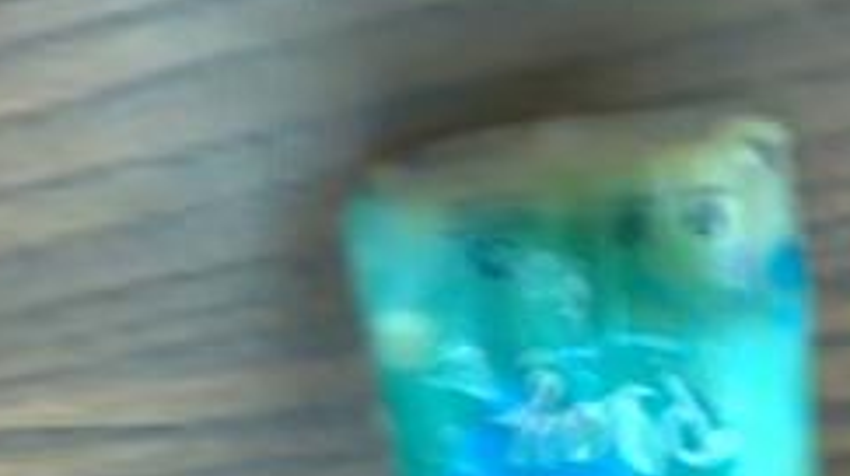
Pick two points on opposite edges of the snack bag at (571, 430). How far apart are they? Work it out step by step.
Actual span ≈ 4.7 cm
Edge pixels: (392, 452), (809, 403)
Apparent span = √((809 − 392)² + (452 − 403)²) = 420 px
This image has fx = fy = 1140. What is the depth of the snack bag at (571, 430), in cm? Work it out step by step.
Distance = focal length × actual span ÷ apparent span = 1140 × 4.7 ÷ 420 = 12.8 cm
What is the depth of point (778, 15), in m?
0.14
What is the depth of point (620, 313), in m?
0.12
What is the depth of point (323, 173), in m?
0.15
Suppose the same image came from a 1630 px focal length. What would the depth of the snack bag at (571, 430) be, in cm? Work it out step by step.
Distance = focal length × actual span ÷ apparent span = 1630 × 4.7 ÷ 420 = 18.2 cm
